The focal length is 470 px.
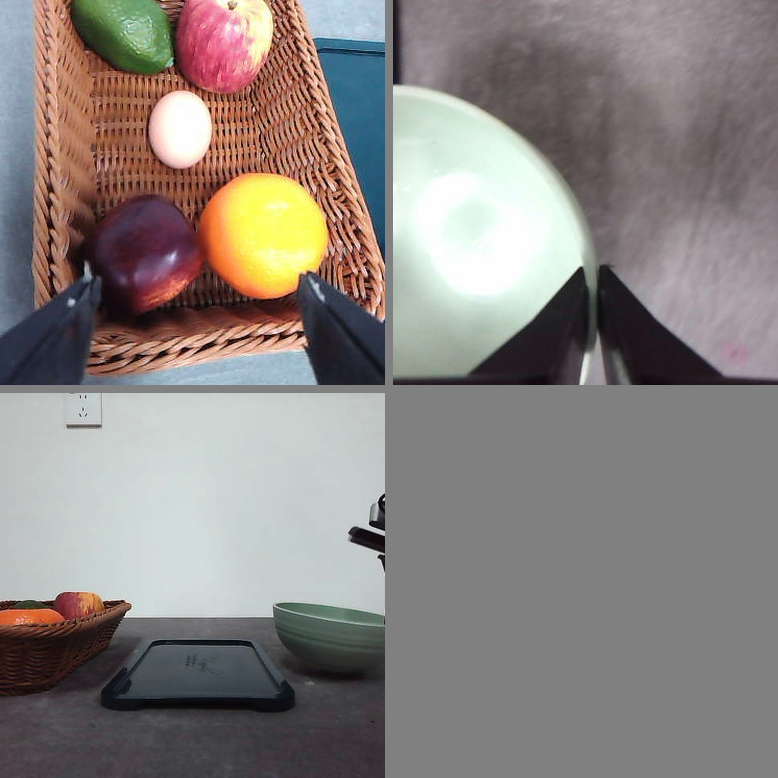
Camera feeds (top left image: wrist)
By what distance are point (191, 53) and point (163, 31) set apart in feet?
0.083

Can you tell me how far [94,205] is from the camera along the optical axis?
31.1 centimetres

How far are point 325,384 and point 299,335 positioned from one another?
15.4cm

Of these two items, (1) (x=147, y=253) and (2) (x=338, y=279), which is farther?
(2) (x=338, y=279)

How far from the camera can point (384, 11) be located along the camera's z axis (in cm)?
48.6

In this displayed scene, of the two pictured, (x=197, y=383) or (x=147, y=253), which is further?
(x=197, y=383)

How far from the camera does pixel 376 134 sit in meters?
0.407

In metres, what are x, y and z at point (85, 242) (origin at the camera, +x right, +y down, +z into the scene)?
(-0.059, 0.027, 0.263)

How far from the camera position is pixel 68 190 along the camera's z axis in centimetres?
27.1

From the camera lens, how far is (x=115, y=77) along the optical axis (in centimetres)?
35.9

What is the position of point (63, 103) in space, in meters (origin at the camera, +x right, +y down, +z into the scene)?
(-0.079, -0.054, 0.290)

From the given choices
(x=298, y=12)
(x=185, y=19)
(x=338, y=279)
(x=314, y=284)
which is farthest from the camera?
(x=298, y=12)

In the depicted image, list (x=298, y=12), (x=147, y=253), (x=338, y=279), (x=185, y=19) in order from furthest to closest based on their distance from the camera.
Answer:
(x=298, y=12), (x=185, y=19), (x=338, y=279), (x=147, y=253)

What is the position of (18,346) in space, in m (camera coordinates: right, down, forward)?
(-0.032, 0.028, 0.090)

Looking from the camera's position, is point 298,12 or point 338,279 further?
point 298,12

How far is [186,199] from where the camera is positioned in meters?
0.331

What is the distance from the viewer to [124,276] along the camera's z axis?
0.244m

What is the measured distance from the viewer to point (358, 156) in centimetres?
39.2

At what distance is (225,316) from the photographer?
27.8 cm

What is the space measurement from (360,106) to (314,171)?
130mm

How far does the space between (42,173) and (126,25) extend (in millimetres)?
127

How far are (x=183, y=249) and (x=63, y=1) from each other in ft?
0.663

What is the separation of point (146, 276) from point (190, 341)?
0.127 ft
